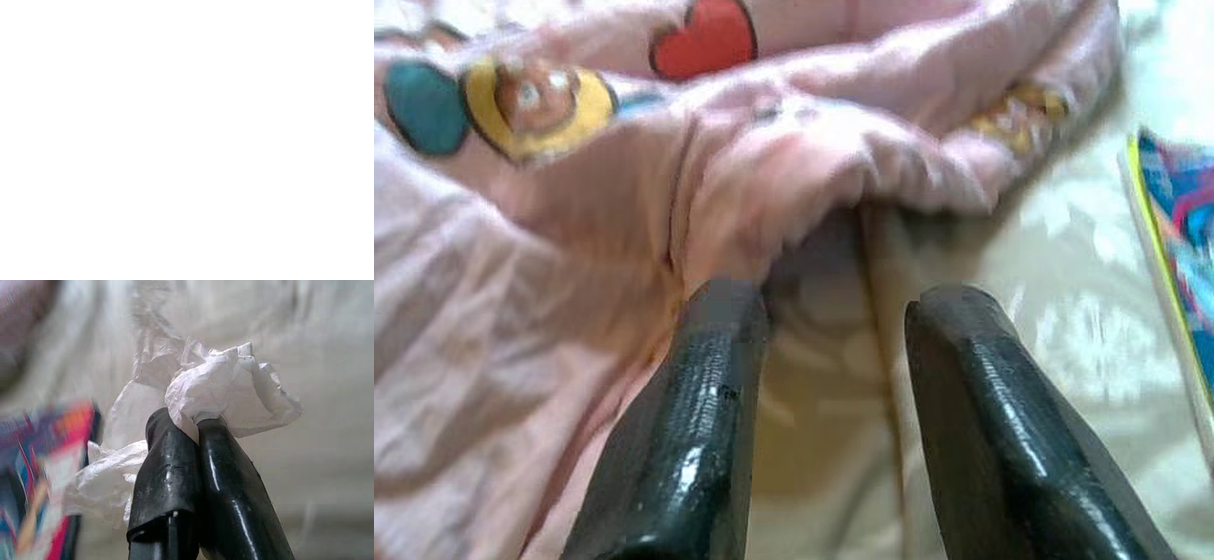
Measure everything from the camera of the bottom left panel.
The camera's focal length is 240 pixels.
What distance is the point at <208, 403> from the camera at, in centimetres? 7.9cm.
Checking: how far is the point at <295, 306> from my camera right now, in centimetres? 31.8cm.
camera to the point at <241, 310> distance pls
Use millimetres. 330mm.
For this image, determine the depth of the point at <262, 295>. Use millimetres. 341mm.
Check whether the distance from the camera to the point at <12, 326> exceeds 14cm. Yes.
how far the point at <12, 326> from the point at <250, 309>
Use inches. 13.5in.
